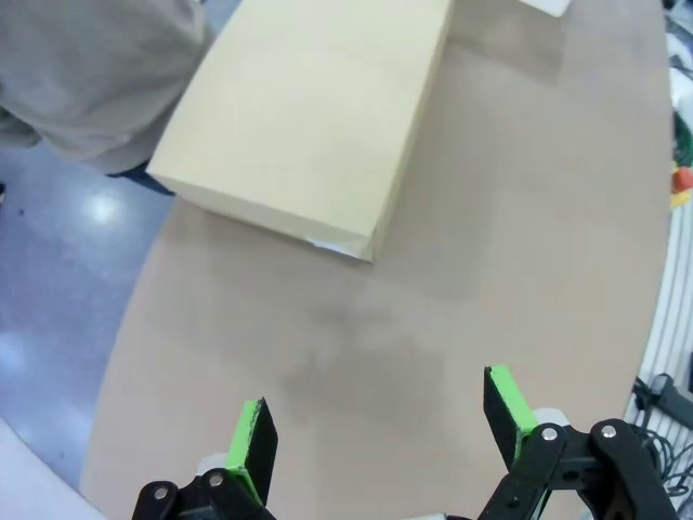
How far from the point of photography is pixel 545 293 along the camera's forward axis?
0.402 meters

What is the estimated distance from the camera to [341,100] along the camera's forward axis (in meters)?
0.320

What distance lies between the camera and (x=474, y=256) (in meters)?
0.414

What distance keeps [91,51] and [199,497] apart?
0.526 metres

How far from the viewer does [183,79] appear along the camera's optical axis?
1.766 ft

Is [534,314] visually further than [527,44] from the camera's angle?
No

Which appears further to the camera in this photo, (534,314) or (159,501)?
(534,314)

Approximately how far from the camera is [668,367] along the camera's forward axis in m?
0.496

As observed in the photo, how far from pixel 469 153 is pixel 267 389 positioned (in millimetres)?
350

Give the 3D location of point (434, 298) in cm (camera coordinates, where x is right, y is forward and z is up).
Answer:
(9.1, 41.0, -3.3)

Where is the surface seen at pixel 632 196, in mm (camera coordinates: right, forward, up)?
(370, 413, 92)

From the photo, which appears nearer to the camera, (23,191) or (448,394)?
(448,394)

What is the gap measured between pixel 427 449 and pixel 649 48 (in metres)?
0.713

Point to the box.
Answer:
[309, 114]

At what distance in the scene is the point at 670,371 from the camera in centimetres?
49.5

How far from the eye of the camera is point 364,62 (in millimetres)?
326

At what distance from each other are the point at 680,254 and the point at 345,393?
62.4 cm

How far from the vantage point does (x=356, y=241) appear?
31.4 cm
